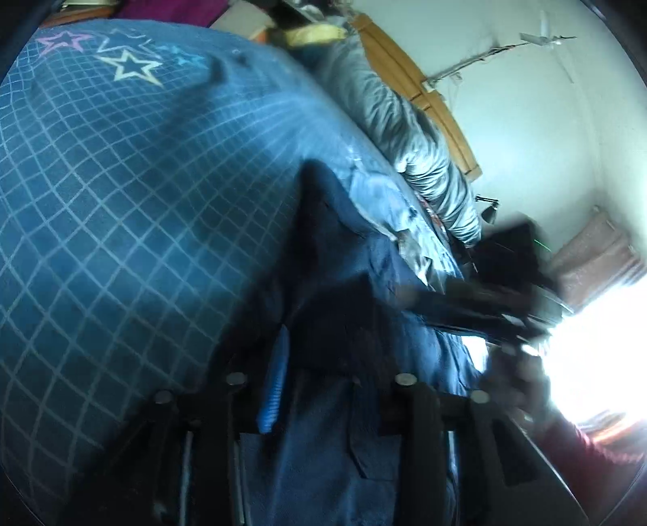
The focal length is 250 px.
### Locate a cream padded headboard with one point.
This photo doesn't show any cream padded headboard.

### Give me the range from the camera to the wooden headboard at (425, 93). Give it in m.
1.31 m.

